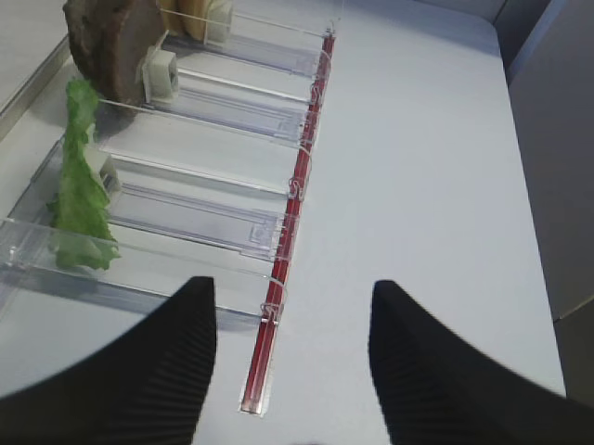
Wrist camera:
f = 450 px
i need the depth for the table at (418, 177)
(Unit: inches)
15.6

Depth ordering question: the spot at (238, 110) in front of the spot at (546, 356) relative to the camera? True or false?
False

How far into the scene is the spot at (496, 226), counting from the camera? (Unit: inches)
14.8

The spot at (260, 157) — depth? (Unit: inches)
15.1

